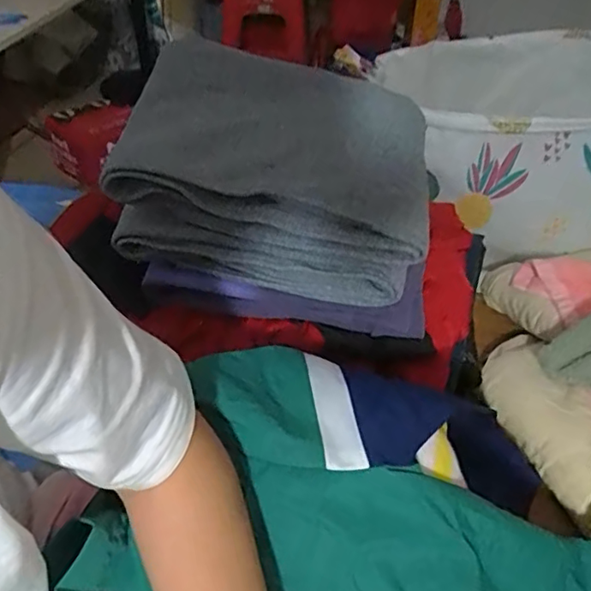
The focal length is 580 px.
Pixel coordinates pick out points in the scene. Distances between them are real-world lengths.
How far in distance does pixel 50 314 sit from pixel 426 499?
0.882 feet

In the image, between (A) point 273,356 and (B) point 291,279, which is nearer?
(A) point 273,356

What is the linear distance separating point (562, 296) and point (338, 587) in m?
0.54

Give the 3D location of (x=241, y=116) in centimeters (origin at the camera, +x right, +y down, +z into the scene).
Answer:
(-5.7, -18.7, 60.4)

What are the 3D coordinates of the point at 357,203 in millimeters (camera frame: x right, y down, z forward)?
(57, -84, 530)

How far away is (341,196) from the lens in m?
0.53

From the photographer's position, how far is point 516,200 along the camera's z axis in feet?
3.00

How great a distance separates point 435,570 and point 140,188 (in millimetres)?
392

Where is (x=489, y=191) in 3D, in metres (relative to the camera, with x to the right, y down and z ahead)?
(0.285, -0.153, 0.848)

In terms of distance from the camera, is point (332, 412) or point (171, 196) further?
point (171, 196)

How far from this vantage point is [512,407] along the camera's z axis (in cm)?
68.1

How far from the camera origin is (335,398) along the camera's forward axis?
0.44 metres

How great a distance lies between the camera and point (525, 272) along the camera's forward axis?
79.1cm

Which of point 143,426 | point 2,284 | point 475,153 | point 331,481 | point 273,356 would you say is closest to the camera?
point 2,284

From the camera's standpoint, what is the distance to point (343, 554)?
14.78 inches

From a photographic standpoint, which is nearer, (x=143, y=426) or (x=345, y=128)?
(x=143, y=426)

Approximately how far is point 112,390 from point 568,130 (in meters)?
0.72

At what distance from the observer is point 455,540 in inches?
15.31

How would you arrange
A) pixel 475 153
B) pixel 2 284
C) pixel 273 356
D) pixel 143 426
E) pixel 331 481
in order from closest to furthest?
pixel 2 284, pixel 143 426, pixel 331 481, pixel 273 356, pixel 475 153

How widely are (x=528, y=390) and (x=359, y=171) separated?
335 millimetres

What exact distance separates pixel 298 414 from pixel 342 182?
0.23 m

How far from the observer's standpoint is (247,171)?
0.53 m

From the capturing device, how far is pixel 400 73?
1082mm
